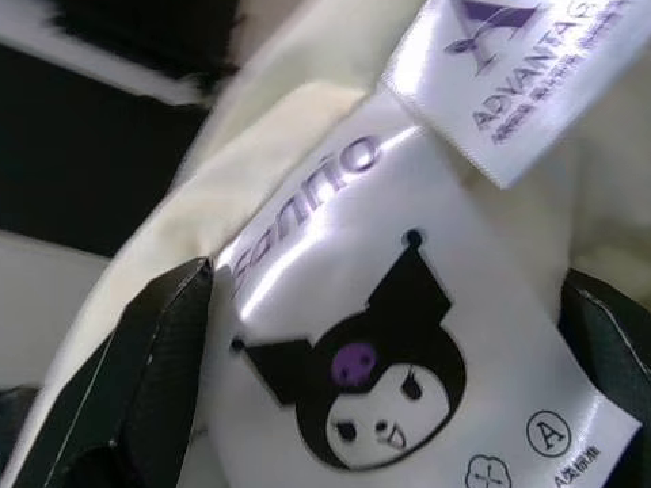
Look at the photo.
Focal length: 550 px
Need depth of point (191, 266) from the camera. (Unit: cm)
~10.5 centimeters
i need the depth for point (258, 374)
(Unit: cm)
~9.4 centimeters
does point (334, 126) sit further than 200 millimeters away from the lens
no
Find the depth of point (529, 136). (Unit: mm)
~78 millimeters
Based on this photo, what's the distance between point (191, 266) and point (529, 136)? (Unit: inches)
~2.5 inches
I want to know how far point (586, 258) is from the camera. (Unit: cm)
~10.2 centimeters
